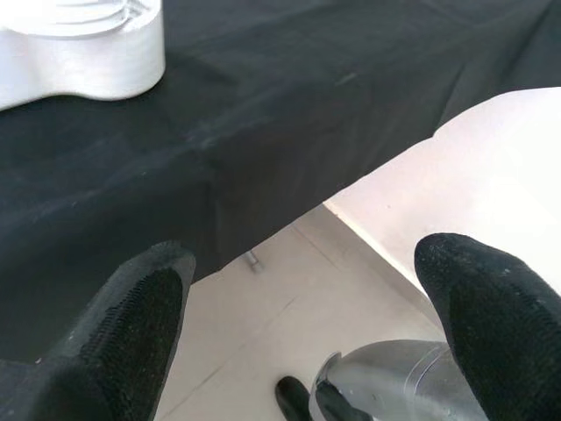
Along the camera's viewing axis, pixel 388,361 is 13.3 inches out.
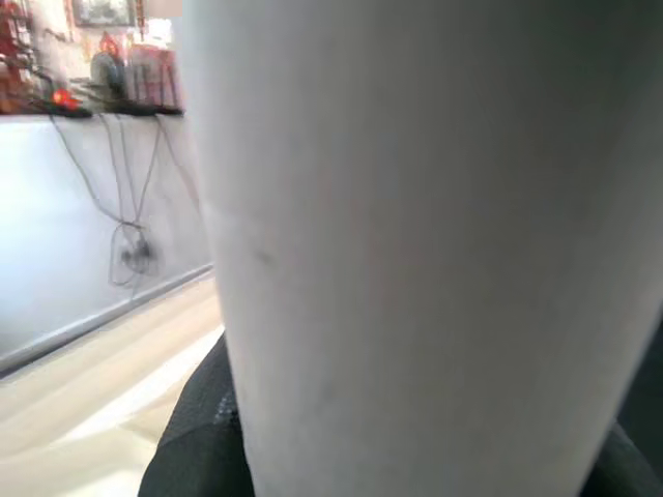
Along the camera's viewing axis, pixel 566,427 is 2.4 inches out.
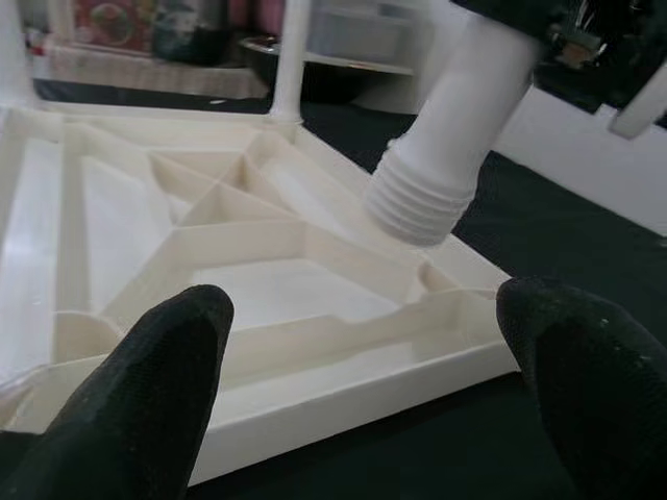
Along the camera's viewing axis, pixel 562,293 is 3.2 inches out.
